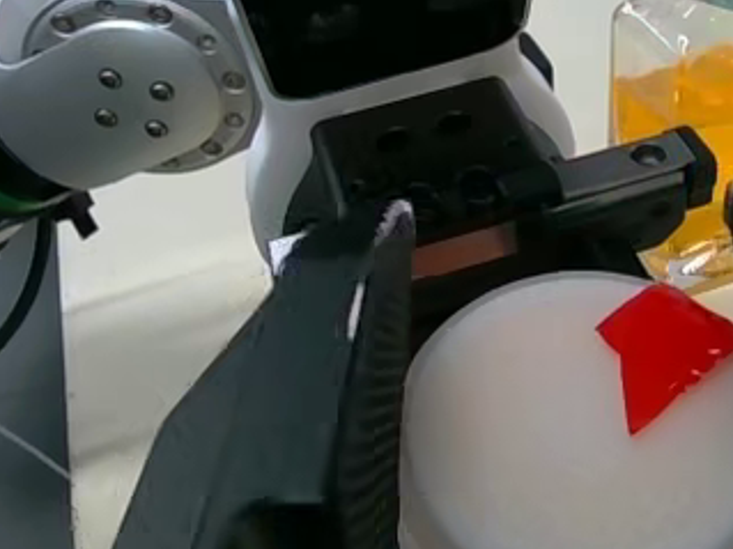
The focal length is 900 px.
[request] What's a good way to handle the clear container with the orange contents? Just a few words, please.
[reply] Grip its sides gently, keep upright
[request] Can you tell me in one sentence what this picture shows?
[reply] A close-up of robot gripper hardware in black, white and silver, beside a round whitish object with a glossy red piece on it and a clear container holding something orange.
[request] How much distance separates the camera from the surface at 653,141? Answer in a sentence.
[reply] The picture puts the surface at 653,141 at a depth of 5.7 inches.
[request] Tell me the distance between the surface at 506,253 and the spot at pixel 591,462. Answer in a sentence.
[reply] The surface at 506,253 and the spot at pixel 591,462 are 2.3 inches apart.
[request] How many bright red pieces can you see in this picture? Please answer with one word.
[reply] One
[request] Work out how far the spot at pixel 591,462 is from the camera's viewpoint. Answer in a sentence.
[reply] The distance from the camera to the spot at pixel 591,462 is 3.2 inches.
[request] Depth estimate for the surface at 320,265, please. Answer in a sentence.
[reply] The surface at 320,265 lies at roughly 3.5 inches from the camera.
